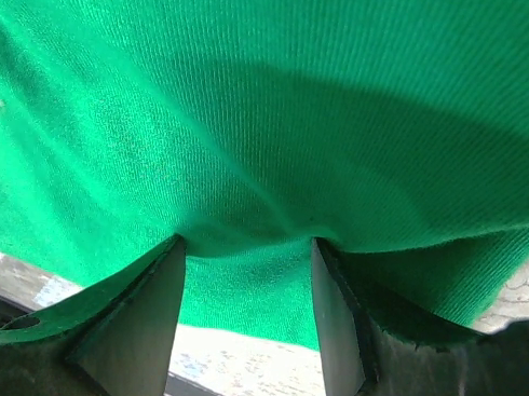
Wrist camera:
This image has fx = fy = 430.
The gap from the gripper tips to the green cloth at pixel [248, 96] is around 2.6 in.
